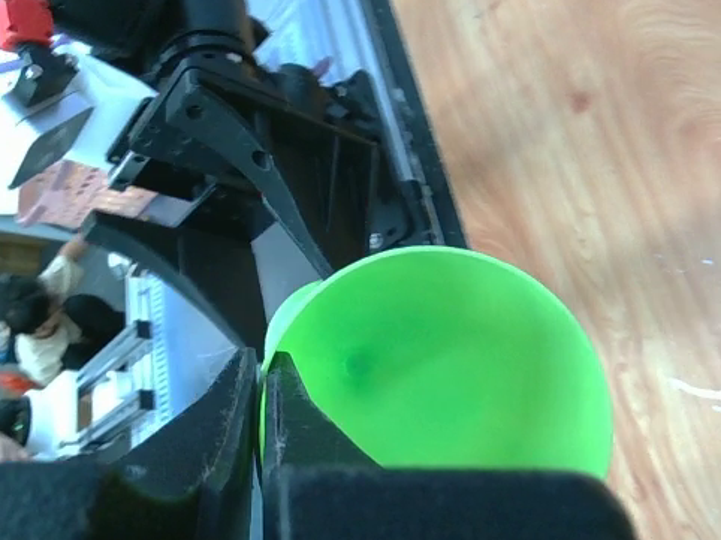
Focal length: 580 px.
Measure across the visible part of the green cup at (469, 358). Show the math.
Real size ≈ 8.1 cm
Opposite edges: (267, 348), (600, 366)
Apparent size = √((600 - 267)² + (366 - 348)²) = 333 px
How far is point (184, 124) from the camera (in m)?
0.235
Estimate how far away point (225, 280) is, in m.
0.322
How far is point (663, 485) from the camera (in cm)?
32.9
